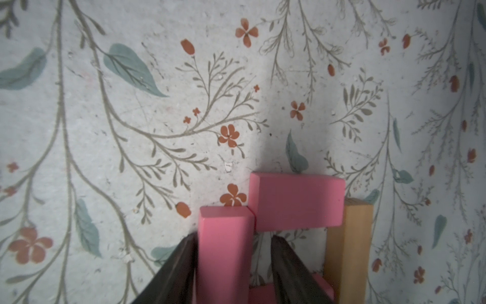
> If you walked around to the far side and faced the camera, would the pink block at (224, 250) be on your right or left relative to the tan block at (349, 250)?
right
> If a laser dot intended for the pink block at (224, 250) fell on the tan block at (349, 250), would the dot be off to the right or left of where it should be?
right
